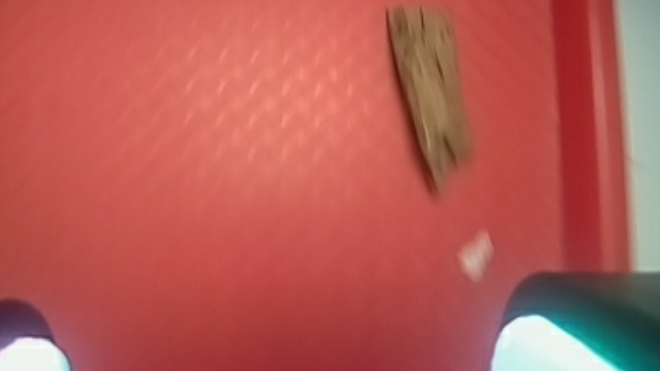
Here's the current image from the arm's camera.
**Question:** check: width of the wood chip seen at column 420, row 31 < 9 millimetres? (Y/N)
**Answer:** N

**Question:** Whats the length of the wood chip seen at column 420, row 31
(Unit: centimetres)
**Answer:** 6.0 centimetres

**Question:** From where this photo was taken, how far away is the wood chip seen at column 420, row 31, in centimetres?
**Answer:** 19.7 centimetres

